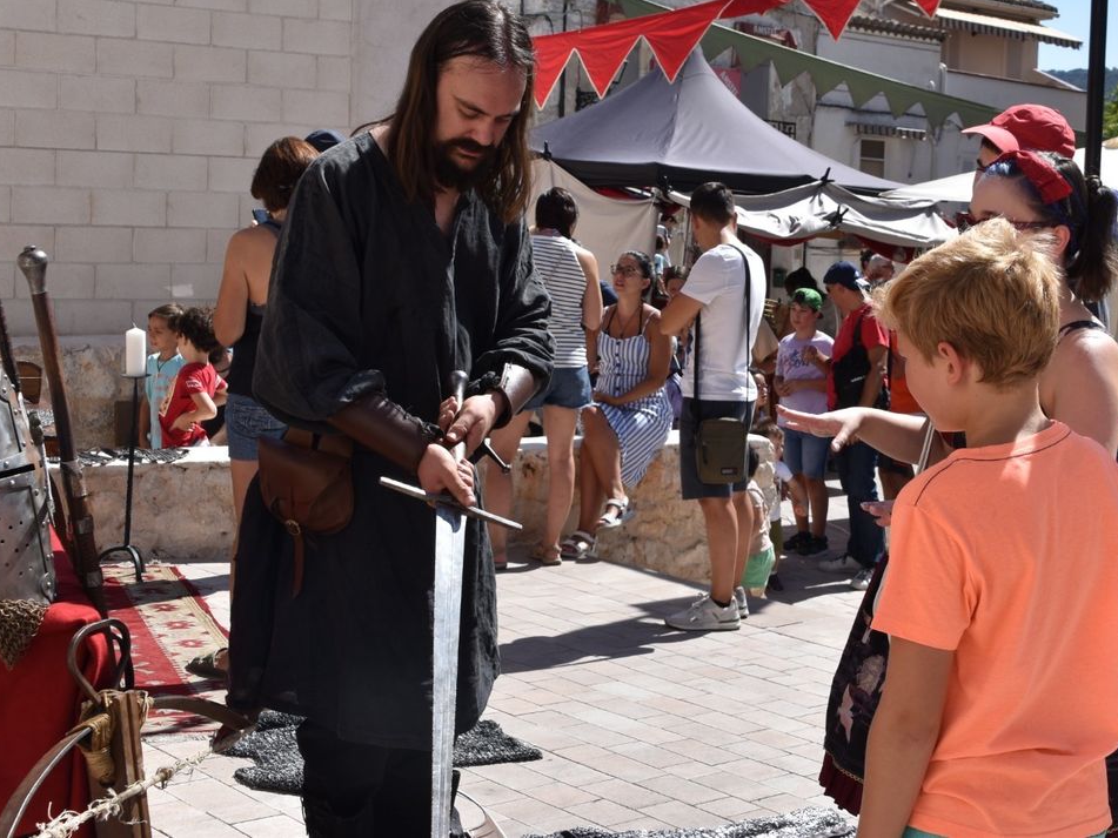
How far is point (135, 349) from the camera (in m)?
6.12
